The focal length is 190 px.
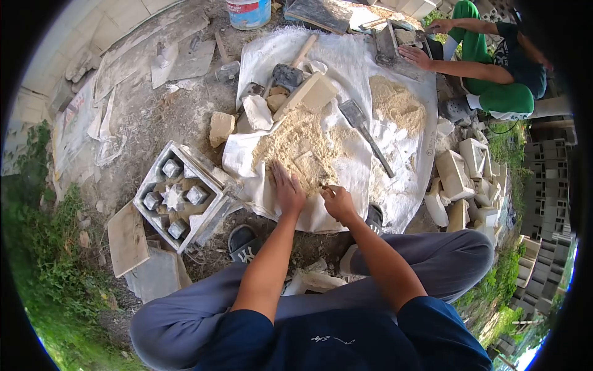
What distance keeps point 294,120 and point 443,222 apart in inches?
29.25

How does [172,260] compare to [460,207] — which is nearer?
[172,260]

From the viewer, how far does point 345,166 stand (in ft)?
2.059

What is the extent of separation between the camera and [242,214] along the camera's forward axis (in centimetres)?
61.1

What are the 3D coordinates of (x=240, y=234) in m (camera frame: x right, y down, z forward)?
(-0.168, 0.137, 0.585)

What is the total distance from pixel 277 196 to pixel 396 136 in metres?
0.513

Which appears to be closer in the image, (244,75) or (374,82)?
(244,75)

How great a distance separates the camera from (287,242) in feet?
1.503

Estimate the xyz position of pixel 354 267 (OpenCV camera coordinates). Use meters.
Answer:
(0.198, 0.240, 0.552)

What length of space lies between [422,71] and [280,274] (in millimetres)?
973

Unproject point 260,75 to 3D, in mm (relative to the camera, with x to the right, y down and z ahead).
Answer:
(-113, -414, 583)

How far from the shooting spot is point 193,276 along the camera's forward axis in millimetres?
581

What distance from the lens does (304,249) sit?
62.0 centimetres

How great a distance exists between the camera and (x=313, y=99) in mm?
563

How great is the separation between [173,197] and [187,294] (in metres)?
0.269

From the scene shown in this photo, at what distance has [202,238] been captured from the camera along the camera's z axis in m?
0.578

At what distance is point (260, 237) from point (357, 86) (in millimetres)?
639

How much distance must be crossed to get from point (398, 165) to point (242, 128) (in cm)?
58.9

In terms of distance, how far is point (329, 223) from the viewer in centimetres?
58.4

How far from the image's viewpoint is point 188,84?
55.1 cm
